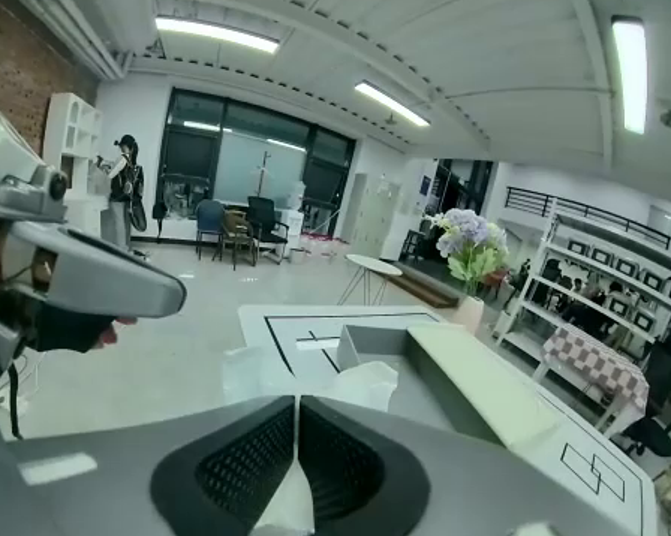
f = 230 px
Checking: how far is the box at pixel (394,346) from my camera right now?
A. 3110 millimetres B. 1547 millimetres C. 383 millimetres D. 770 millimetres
C. 383 millimetres
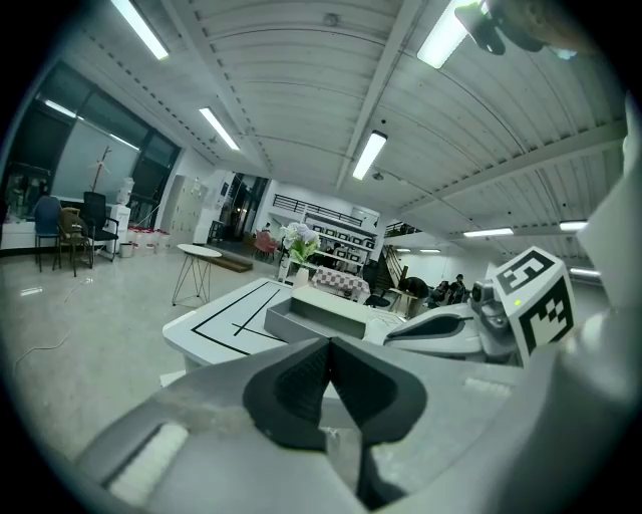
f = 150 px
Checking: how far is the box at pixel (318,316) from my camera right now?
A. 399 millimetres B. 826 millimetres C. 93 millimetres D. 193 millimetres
A. 399 millimetres
